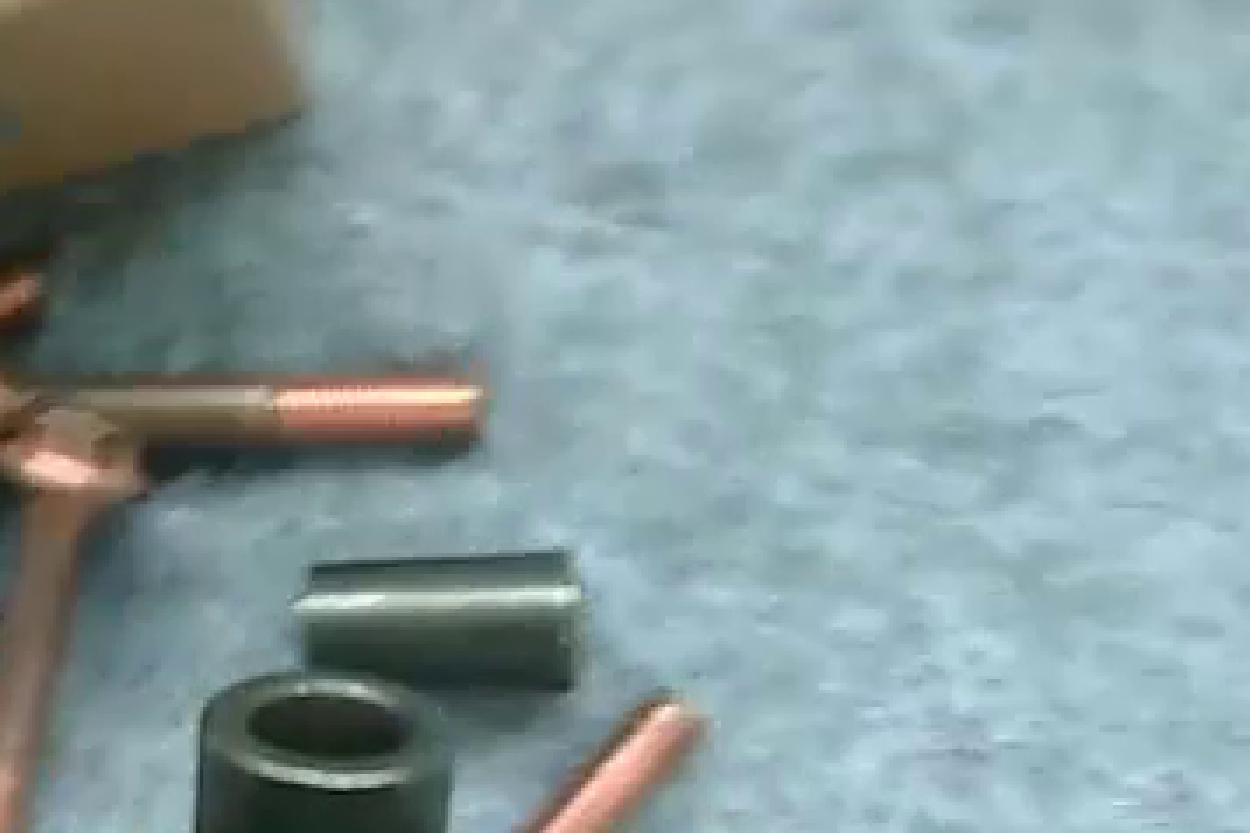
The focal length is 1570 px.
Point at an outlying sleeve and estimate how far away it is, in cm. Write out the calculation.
Location: (439, 617)
Edge pixels: (299, 621), (582, 621)
Size in the image = 582 - 299 = 283 px
Real size ≈ 3.6 cm
Distance = focal length × real size / size in the image = 1570 × 3.6 / 283 = 20.0 cm
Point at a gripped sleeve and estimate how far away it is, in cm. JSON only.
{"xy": [323, 803], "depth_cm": 10.6}
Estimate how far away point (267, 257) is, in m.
0.21
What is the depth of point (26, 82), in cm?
18.3
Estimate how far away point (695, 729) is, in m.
0.20
